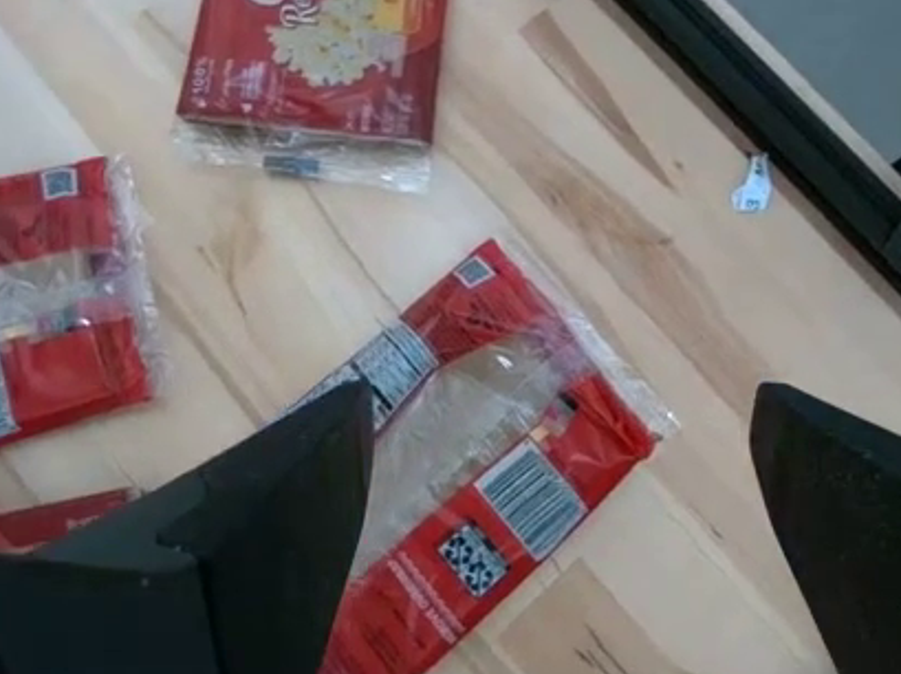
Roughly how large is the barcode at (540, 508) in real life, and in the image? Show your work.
Actual span ≈ 3.7 cm
Edge pixels: (501, 458), (563, 536)
Span in the image = √((563 − 501)² + (536 − 458)²) = 100 px
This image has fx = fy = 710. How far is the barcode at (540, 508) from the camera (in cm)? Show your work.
Depth = focal length × actual span / span in the image = 710 × 3.7 / 100 = 26.3 cm
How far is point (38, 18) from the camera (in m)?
0.310
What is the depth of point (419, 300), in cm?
28.7
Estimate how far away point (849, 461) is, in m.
0.082
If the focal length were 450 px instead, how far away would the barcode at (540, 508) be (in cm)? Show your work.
Depth = focal length × actual span / span in the image = 450 × 3.7 / 100 = 16.6 cm
